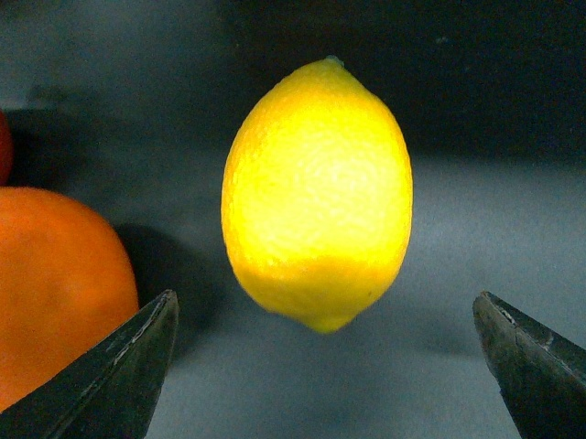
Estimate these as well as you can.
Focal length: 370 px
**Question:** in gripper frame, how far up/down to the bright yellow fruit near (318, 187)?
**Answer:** Up 1.2 in.

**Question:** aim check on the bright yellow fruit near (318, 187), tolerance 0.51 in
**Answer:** No.

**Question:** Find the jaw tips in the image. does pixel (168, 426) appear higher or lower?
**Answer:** Lower.

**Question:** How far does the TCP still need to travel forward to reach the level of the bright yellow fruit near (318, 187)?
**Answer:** Around 0.4 in.

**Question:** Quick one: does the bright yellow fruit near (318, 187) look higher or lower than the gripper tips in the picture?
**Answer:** Higher.

